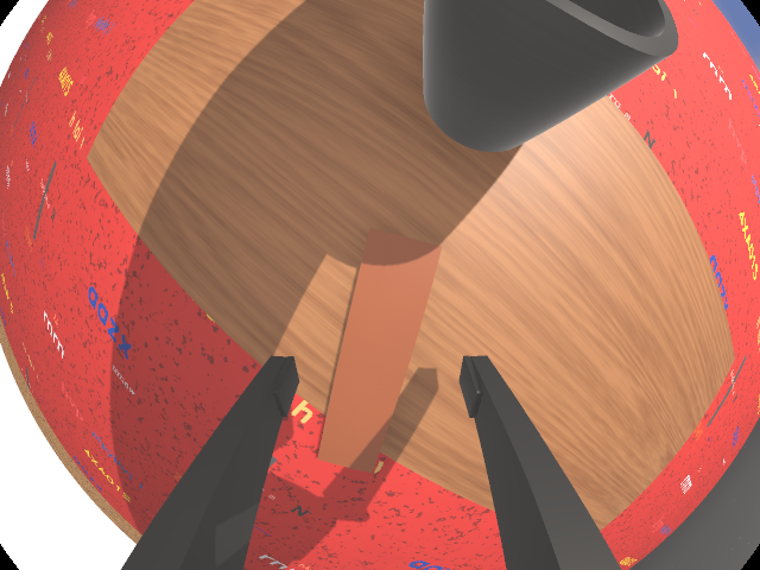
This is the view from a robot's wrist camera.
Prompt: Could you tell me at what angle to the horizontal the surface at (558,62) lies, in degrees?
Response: 89°

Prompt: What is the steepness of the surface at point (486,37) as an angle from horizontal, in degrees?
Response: 89°

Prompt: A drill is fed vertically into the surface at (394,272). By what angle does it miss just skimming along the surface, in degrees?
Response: 90°

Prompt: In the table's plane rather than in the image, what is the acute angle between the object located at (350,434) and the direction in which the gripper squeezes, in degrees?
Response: 75°

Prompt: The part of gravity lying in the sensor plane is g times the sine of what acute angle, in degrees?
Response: 8°

